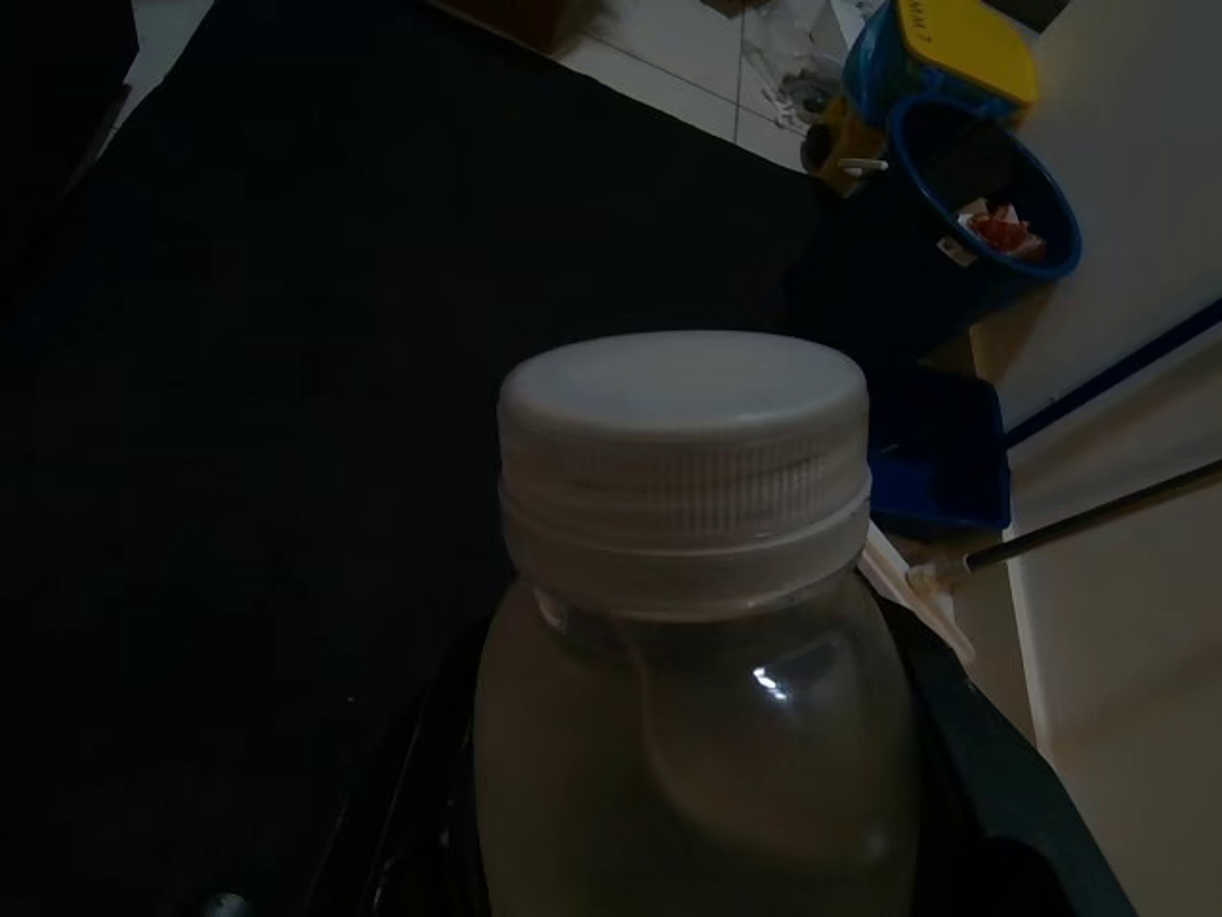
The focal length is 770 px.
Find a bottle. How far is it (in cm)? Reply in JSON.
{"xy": [694, 717], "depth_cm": 6.3}
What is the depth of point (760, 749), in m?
0.064
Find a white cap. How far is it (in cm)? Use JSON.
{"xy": [684, 482], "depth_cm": 6.0}
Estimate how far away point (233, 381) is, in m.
0.415
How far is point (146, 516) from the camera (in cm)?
36.8
